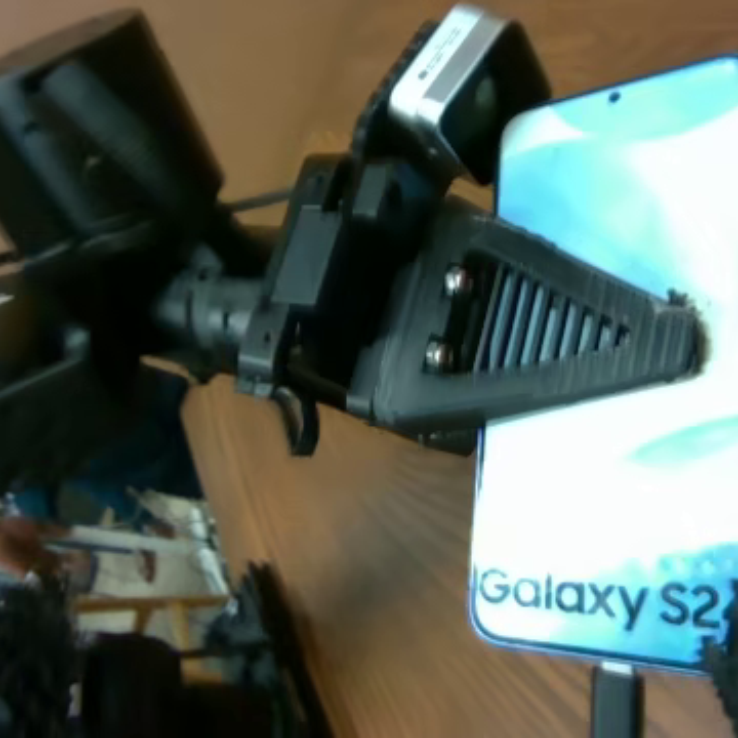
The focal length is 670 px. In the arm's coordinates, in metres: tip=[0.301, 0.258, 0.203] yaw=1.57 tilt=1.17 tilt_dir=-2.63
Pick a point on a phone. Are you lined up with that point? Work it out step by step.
Phone: at (634, 488)
Going straight down, the gripper lands at: (678, 649)
Gap right in the image ≈ -0.002 m
Gap up in the image ≈ 0.033 m
Image right, in the arm's axes = (cos(yaw), sin(yaw)) = (cos(1.57), sin(1.57)) = (0.001, 1.000)
Image up, in the arm's axes = (-sin(yaw), cos(yaw)) = (-1.000, 0.001)
Move = gap right × image right + gap up × image up = -0.002 × (0.001, 1.000) + 0.033 × (-1.000, 0.001) = (-0.033, -0.002) m
Goal = tip + move = (0.301, 0.258) + (-0.033, -0.002) = (0.268, 0.256) m
Distance to move = √((-0.033)² + (-0.002)²) = 0.033 m
Lined up (within 0.02 m)? 0.033 ≥ 0.02, so no
